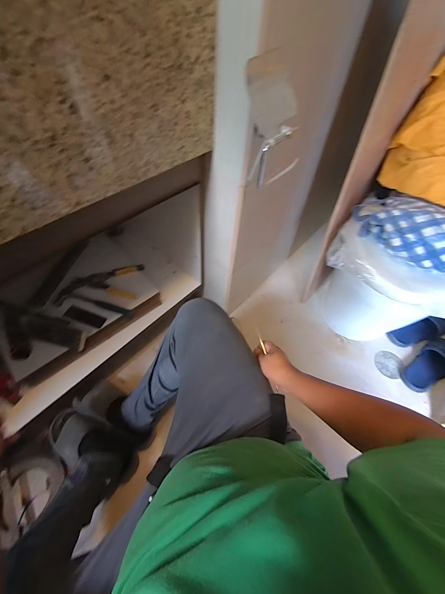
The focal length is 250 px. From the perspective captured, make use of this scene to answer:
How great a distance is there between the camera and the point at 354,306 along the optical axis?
98.0cm

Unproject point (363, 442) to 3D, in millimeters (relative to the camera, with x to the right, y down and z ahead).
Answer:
(216, 223, 377)

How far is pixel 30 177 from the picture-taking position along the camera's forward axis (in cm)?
32.7

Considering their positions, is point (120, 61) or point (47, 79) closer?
point (47, 79)

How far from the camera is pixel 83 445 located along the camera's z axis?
677mm

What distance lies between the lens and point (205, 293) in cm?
97.5

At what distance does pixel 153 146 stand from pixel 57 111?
158 millimetres

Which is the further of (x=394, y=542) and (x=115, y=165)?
(x=115, y=165)

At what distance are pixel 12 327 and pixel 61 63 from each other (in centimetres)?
75.5

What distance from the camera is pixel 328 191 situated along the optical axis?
3.483 ft

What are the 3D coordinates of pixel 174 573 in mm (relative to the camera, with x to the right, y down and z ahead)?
(-40, 229, 203)

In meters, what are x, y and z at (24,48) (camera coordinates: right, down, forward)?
(-0.207, -0.260, 0.257)

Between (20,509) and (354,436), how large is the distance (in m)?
0.875

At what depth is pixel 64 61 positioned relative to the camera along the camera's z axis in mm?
285

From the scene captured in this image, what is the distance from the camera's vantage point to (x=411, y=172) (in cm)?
68.7

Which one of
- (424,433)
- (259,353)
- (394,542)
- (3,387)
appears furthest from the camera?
(3,387)

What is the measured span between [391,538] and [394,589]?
22 mm

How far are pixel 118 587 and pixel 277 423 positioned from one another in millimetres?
304

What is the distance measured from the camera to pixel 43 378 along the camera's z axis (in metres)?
0.717

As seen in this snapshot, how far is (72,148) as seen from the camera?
34.2cm

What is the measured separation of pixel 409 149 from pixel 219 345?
75.7cm

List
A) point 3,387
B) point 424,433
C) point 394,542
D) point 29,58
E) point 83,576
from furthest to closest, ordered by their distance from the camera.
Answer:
point 3,387 > point 83,576 > point 424,433 > point 29,58 > point 394,542
